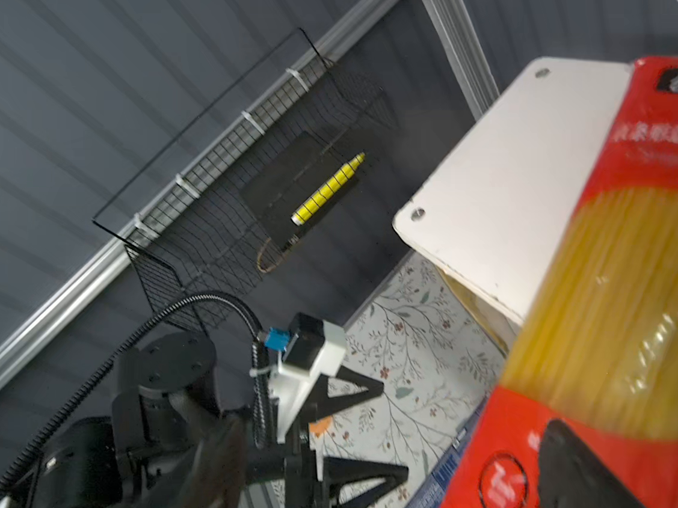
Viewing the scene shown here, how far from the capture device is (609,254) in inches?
6.92

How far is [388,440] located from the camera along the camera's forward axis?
0.616m

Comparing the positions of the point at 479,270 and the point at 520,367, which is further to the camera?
the point at 479,270

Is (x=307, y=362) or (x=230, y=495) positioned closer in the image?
(x=230, y=495)

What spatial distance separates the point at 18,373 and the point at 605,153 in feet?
2.404

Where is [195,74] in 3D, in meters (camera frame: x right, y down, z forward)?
(-0.188, -0.227, 0.552)

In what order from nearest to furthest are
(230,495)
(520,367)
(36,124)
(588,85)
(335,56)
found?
(230,495), (520,367), (588,85), (36,124), (335,56)

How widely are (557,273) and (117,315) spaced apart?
62.1cm

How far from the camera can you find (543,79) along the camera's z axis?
0.310 meters

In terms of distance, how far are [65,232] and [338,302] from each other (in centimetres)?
44.6

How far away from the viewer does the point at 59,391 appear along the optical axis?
65.4cm

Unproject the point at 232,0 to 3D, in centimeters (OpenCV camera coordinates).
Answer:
(-13.9, -31.6, 53.1)

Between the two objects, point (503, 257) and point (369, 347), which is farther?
point (369, 347)

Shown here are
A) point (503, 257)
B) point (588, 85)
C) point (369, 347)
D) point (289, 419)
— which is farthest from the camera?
point (369, 347)

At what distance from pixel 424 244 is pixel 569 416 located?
6.18 inches

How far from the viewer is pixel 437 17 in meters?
0.651

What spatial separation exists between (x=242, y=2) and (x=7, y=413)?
2.007 feet

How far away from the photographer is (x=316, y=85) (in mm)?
605

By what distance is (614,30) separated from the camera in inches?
17.68

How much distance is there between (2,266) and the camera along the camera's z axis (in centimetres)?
56.1

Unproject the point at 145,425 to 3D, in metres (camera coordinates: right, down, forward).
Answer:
(-0.136, 0.114, 0.328)

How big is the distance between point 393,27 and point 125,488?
0.638 meters

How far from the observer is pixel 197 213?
0.613m
